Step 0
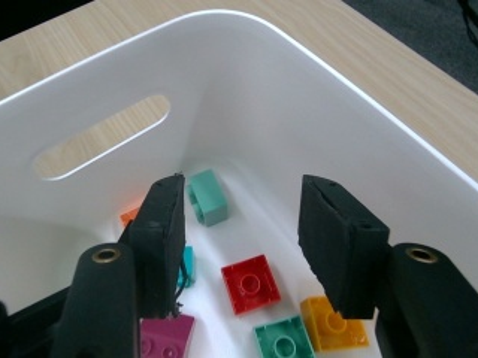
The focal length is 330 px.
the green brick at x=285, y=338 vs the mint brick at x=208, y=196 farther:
the mint brick
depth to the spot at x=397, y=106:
32 cm
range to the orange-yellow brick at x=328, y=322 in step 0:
21 cm
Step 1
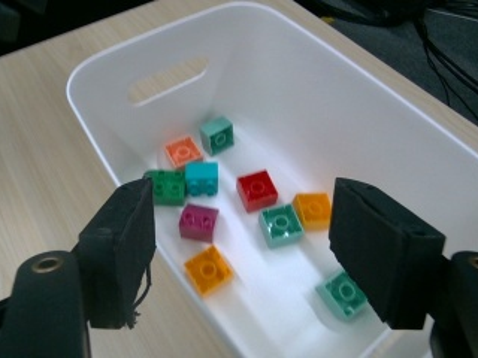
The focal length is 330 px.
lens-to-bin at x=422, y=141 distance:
22 cm
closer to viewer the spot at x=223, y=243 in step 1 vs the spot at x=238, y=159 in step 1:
the spot at x=223, y=243 in step 1
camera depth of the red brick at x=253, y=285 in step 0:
22 cm
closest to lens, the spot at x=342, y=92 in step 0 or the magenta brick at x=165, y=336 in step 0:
the spot at x=342, y=92 in step 0
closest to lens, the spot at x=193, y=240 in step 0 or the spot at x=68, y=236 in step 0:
the spot at x=68, y=236 in step 0
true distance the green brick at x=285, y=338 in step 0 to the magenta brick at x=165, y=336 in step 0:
7 cm
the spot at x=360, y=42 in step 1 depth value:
152 cm
